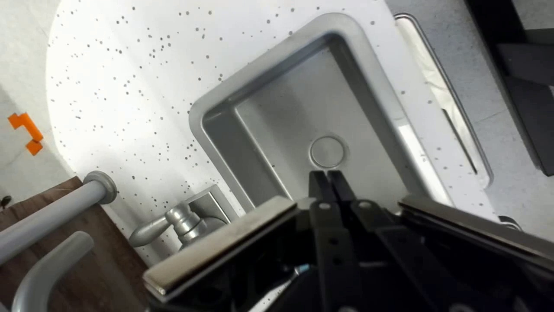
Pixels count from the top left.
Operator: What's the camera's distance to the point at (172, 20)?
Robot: 32.0 cm.
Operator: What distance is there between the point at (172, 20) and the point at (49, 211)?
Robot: 23.2 cm.
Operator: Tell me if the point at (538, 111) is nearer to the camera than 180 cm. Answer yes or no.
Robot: Yes.
